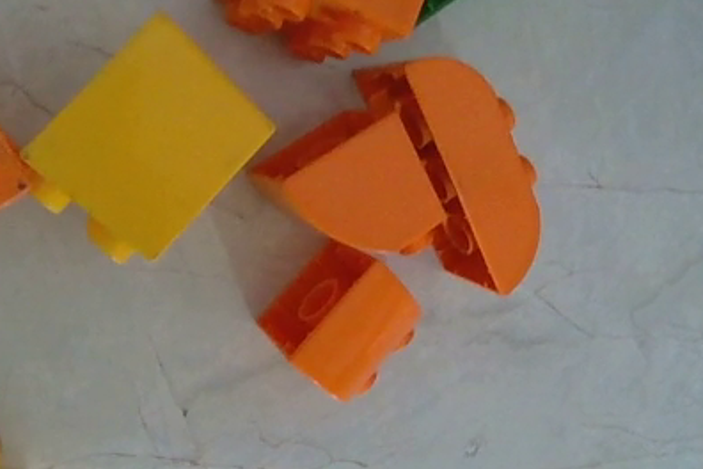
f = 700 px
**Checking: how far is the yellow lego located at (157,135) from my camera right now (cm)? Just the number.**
13.6

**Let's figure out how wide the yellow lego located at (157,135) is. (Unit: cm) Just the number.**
3.8

